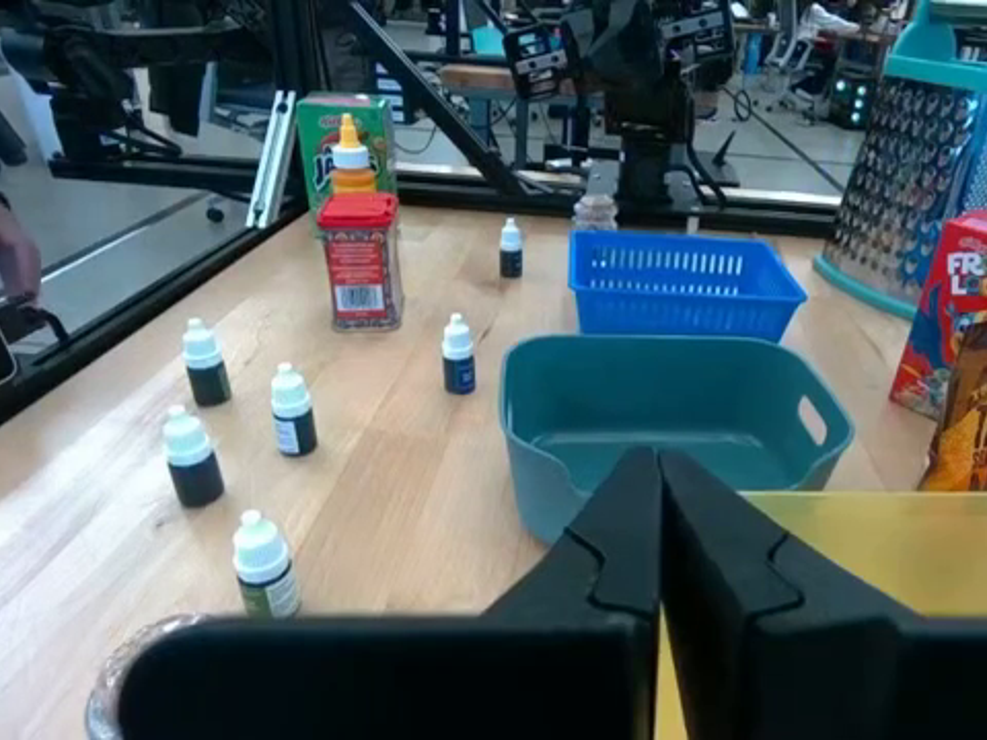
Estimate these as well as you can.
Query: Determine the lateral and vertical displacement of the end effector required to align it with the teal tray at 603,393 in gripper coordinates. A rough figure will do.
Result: 0.01m to the left and 0.09m down.
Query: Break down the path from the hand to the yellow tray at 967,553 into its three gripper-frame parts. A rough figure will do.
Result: 0.13m to the right, 0.10m down and 0.12m forward.
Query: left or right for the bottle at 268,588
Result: Left.
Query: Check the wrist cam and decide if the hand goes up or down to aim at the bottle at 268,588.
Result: Down.
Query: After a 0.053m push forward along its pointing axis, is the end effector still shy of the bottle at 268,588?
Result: Yep.
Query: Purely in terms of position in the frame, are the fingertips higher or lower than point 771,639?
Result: Higher.
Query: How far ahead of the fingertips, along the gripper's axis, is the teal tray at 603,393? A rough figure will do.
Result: 0.24m.
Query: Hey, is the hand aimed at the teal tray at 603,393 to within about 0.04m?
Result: Nope.
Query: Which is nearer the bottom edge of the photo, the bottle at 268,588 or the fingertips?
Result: The bottle at 268,588.
